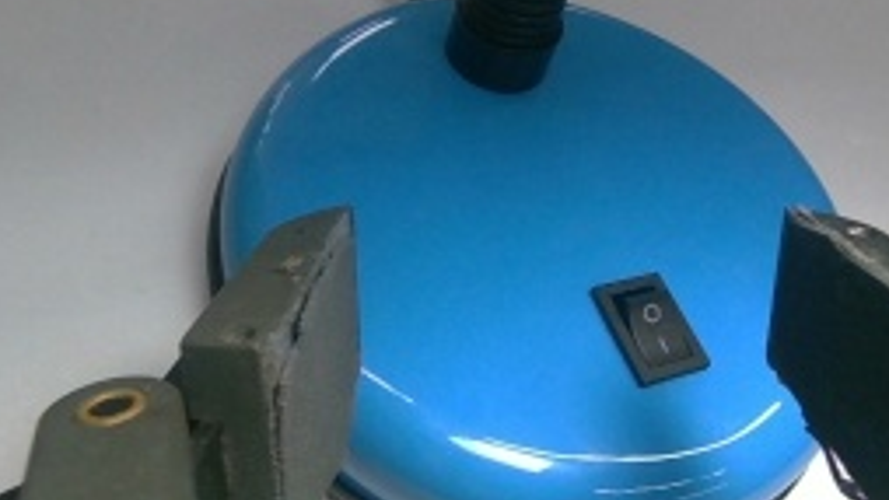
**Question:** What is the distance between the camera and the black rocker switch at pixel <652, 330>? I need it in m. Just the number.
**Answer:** 0.141

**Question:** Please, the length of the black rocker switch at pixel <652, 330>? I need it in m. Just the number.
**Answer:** 0.020

